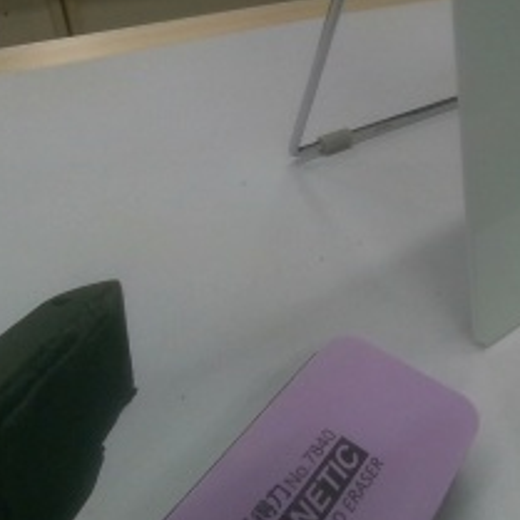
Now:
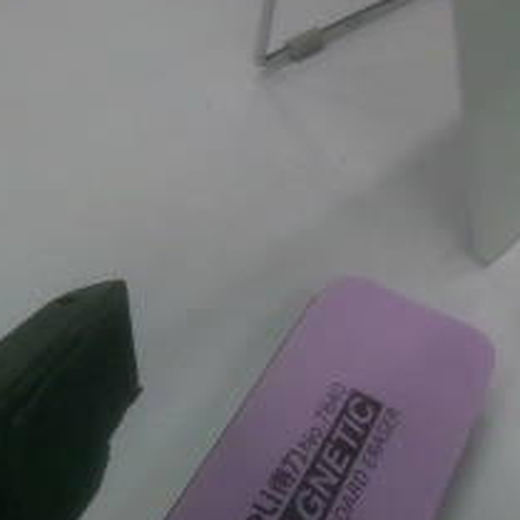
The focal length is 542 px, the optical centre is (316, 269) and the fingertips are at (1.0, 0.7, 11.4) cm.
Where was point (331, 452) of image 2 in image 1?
[314, 492]
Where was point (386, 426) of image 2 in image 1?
[369, 474]
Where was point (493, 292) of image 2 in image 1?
[488, 374]
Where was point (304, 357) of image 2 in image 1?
[300, 402]
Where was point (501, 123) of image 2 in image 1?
[499, 218]
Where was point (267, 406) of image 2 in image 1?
[260, 443]
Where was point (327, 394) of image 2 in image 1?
[317, 438]
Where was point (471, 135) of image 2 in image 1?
[470, 225]
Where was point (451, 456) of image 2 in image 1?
[429, 508]
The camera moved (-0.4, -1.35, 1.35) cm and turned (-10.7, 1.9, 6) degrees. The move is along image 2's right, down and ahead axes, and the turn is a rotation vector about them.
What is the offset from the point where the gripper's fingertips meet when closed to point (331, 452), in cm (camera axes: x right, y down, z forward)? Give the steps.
In image 1: (314, 492)
Lens distortion: small
With the camera's turn undone = (314, 492) rotated by (10.7, -1.9, -6) degrees = (314, 381)
Shift in y = 381 - 452 = -71 px
Pixels from centre = 381 - 269 = 112 px
Depth = (focal length · move down - pixels from centre · move ahead) / shift = (542 · (-1.35) - 112 · 1.35) / (-71) = (-731.7 - 151.2) / (-71) = -882.9 / (-71) = 12.4 cm
Right of the camera = (x - centre x) · depth / focal length = (331 - 316) · 12.4 / 542 = 0.3 cm
Down from the camera = (y - centre y) · depth / focal length = (452 - 269) · 12.4 / 542 = 4.2 cm
Offset = (right, down, depth) - fingertips = (0.3, 4.2, 12.4) - (1.0, 0.7, 11.4) = (-0.7, 3.5, 1.0) cm
Between the fingers? no
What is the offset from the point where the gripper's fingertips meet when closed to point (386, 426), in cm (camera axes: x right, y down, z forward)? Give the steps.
In image 1: (369, 474)
Lens distortion: small
With the camera's turn undone = (369, 474) rotated by (10.7, -1.9, -6) degrees = (364, 359)
Shift in y = 359 - 426 = -67 px
Pixels from centre = 359 - 269 = 90 px
Depth = (focal length · move down - pixels from centre · move ahead) / shift = (542 · (-1.35) - 90 · 1.35) / (-67) = (-731.7 - 121.5) / (-67) = -853.2 / (-67) = 12.7 cm
Right of the camera = (x - centre x) · depth / focal length = (386 - 316) · 12.7 / 542 = 1.6 cm
Down from the camera = (y - centre y) · depth / focal length = (426 - 269) · 12.7 / 542 = 3.7 cm
Offset = (right, down, depth) - fingertips = (1.6, 3.7, 12.7) - (1.0, 0.7, 11.4) = (0.6, 3.0, 1.3) cm
Between the fingers? no
